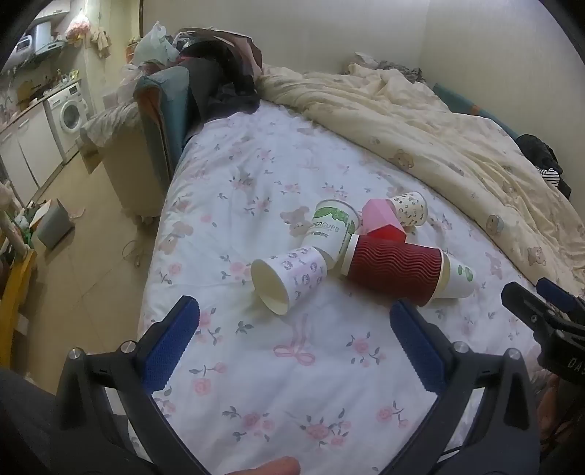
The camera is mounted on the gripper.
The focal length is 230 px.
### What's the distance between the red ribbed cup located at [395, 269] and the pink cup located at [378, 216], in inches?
3.8

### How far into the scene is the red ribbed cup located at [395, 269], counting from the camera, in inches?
10.1

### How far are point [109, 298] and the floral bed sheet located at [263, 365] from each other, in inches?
33.8

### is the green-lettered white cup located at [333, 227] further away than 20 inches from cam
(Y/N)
N.

